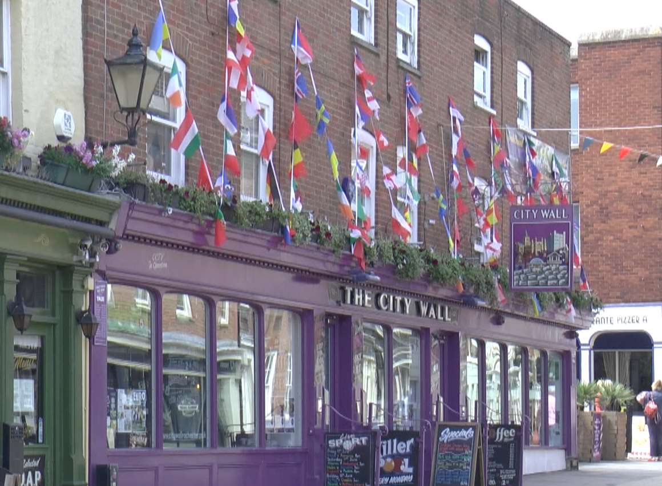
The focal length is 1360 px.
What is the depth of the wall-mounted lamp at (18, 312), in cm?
1250.0
